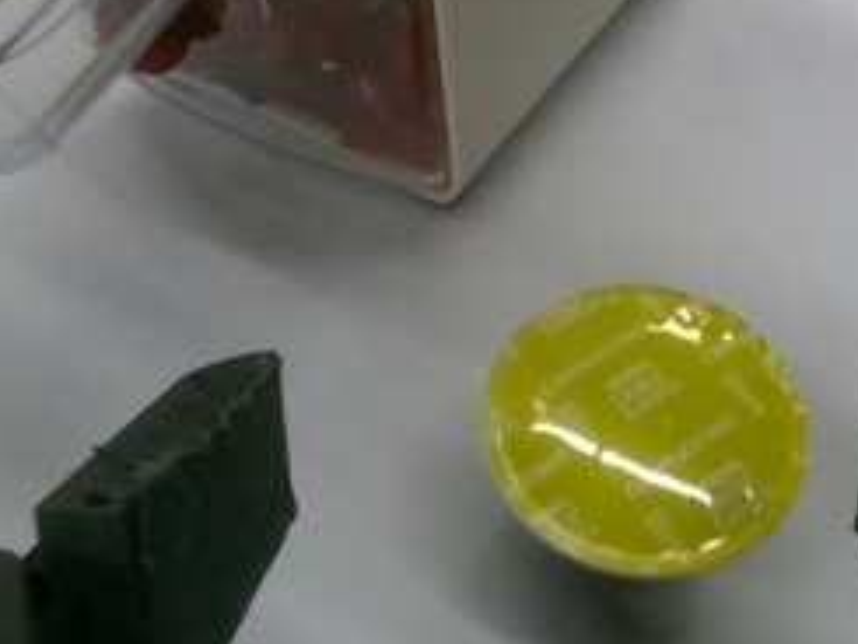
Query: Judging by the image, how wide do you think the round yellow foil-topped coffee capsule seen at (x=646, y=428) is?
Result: It's about 52 millimetres across.
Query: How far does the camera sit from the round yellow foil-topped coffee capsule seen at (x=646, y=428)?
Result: Somewhere near 121 millimetres.
